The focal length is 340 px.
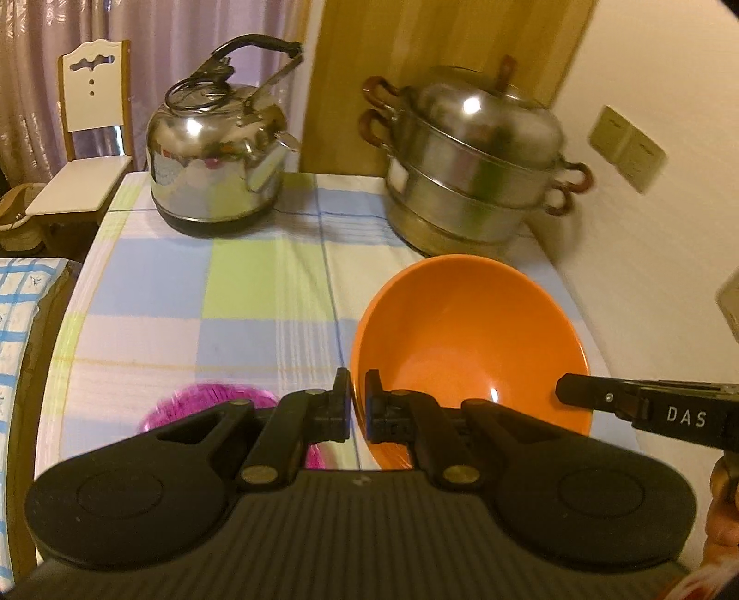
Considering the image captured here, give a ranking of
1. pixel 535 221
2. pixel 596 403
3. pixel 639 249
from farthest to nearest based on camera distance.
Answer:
1. pixel 535 221
2. pixel 639 249
3. pixel 596 403

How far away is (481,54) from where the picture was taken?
492 millimetres

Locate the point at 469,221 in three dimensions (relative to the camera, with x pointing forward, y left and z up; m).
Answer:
(0.473, -0.157, 0.101)

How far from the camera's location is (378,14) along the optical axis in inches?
16.68

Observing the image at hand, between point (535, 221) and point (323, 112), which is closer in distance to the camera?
point (323, 112)

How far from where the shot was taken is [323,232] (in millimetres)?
549

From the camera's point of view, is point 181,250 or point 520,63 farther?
point 520,63

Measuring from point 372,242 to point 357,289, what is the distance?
4.17 inches

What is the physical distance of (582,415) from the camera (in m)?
0.159

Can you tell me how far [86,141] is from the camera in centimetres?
108.1

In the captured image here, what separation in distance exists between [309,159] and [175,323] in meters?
0.408

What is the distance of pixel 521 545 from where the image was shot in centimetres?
3.9

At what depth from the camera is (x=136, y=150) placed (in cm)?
120.8

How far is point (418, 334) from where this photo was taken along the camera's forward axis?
212 mm

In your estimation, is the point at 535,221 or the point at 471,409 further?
the point at 535,221

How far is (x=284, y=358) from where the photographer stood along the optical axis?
1.306ft

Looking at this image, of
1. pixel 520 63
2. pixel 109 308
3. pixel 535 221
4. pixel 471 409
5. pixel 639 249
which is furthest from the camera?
pixel 535 221

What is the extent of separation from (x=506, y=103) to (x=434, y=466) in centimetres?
46.2

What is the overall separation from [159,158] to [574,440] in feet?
1.690

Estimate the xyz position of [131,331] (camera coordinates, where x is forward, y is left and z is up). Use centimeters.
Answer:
(36.3, 28.8, -5.1)

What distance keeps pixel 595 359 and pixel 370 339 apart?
0.525 m

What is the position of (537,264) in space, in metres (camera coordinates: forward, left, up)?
(0.618, -0.350, 0.054)

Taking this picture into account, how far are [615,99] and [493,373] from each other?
0.591 m
